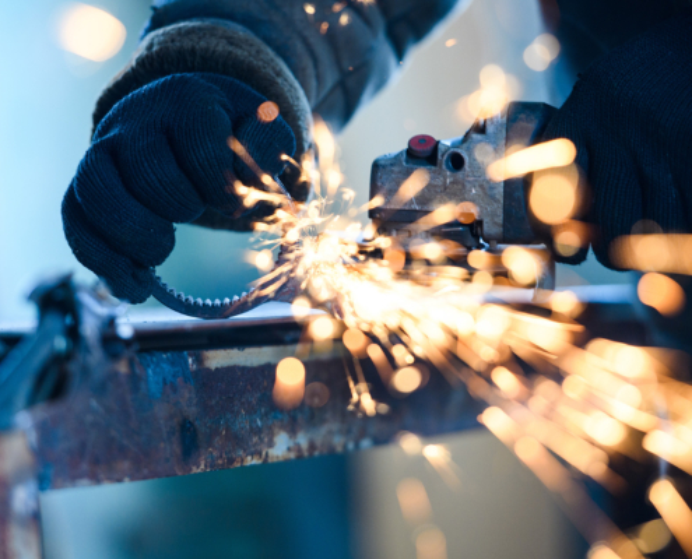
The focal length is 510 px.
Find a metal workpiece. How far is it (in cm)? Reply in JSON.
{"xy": [220, 417], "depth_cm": 27.5}
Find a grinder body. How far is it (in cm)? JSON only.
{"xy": [464, 185], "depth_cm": 29.5}
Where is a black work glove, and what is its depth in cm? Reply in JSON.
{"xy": [164, 172], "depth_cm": 27.0}
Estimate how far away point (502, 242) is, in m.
0.300
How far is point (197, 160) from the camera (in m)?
0.270
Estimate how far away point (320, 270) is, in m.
0.311
